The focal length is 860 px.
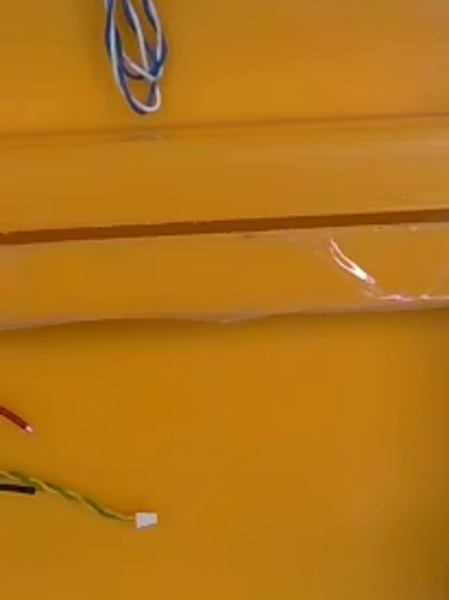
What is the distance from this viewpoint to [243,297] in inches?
6.56

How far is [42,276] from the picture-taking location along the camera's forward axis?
0.525ft

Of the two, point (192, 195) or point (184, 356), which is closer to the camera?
point (192, 195)

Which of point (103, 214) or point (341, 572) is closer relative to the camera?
point (103, 214)

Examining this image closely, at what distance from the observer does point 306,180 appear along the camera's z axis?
0.547ft

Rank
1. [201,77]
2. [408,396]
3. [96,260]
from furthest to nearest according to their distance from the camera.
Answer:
[408,396], [201,77], [96,260]

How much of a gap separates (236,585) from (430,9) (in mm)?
160

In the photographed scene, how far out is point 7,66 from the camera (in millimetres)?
215

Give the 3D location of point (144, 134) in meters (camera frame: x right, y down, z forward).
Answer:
(-0.020, -0.040, 0.219)

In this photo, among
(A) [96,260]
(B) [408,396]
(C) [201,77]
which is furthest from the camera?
(B) [408,396]

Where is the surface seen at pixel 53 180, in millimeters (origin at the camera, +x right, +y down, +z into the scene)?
(-31, -22, 159)

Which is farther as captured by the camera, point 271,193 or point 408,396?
point 408,396

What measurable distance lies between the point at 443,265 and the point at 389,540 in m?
0.11

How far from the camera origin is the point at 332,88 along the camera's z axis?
0.23 m

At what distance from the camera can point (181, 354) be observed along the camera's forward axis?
0.763ft

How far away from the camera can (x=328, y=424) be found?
24.2cm

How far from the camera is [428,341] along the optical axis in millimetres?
243

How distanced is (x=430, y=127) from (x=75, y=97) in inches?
3.46

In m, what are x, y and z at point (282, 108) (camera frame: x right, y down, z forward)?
(0.014, -0.047, 0.228)

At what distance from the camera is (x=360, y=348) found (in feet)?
0.79

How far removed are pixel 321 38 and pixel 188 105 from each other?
36 mm
